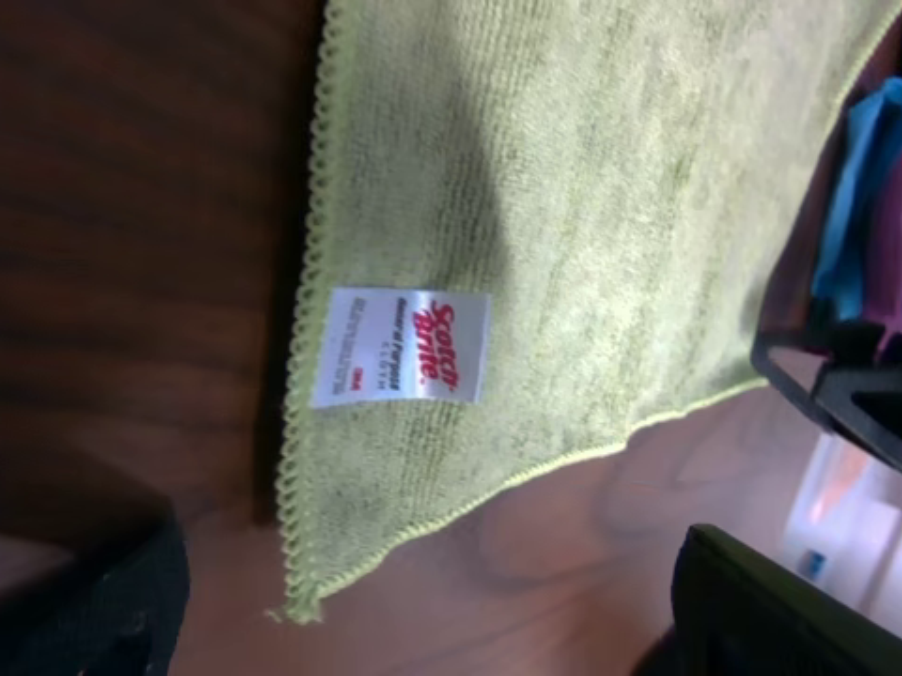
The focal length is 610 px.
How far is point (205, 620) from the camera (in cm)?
10.6
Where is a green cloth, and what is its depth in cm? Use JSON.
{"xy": [566, 143], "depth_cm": 13.9}
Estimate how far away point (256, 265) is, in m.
0.09
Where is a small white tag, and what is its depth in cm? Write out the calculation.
Location: (404, 337)
Endpoints: (398, 398), (404, 289)
Apparent size = √((404 − 398)² + (398 − 289)²) = 109 px
Physical size ≈ 2.0 cm
Distance from the camera = focal length × physical size ÷ apparent size = 610 × 2.0 ÷ 109 = 11.2 cm
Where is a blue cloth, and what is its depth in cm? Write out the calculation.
Location: (884, 115)
Endpoints: (826, 304), (896, 78)
Apparent size = √((896 − 826)² + (304 − 78)²) = 237 px
Physical size ≈ 15.7 cm
Distance from the camera = focal length × physical size ÷ apparent size = 610 × 15.7 ÷ 237 = 40.4 cm
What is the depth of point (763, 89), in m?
0.22
